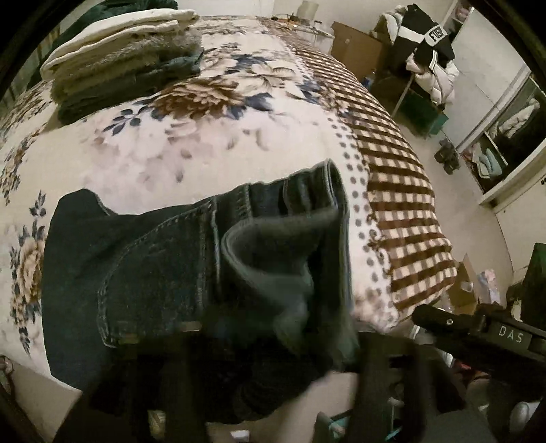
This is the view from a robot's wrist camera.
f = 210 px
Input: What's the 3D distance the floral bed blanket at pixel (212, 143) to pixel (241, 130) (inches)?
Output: 2in.
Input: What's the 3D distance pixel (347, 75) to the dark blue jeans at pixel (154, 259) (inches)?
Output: 24in.
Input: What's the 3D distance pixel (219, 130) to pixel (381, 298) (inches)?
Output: 12in.
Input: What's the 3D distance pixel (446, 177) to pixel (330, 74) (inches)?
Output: 63in.
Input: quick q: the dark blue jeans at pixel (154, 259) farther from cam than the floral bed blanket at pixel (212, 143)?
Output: No.
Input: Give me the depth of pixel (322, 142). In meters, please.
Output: 0.28m.
